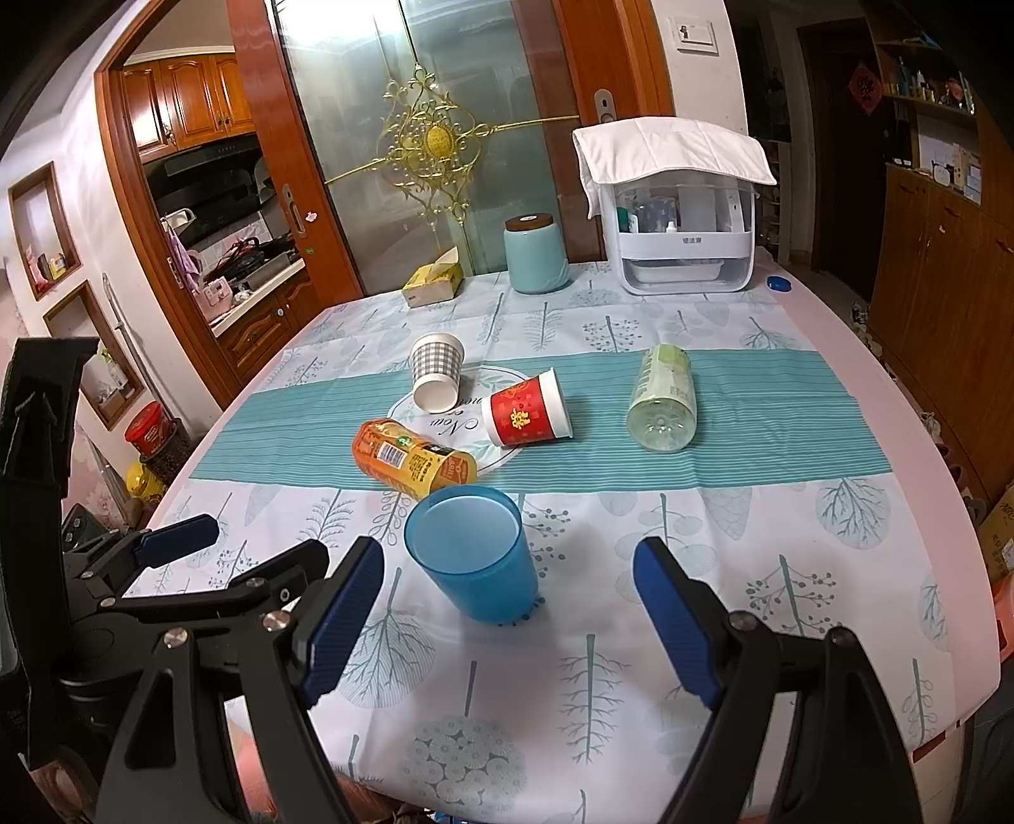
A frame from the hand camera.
Prompt: Of the teal jar at (x=537, y=258) and the blue plastic cup at (x=462, y=533), which is smaller once you account for perspective?
Response: blue plastic cup

Prompt: Camera directions only: what left/right, up/down and forward/back move takes the box at (x=435, y=281) to the blue plastic cup at (x=462, y=533)? In mm, please. Positive means left and down and forward.
Response: (-117, 362, -487)

Prompt: What camera-frame translation would place the box at (x=435, y=281) exactly where the teal jar at (x=537, y=258) is (left/right, up/down, forward/back)? In mm, please. Count left and down and forward as positive.
Response: (-194, -5, -86)

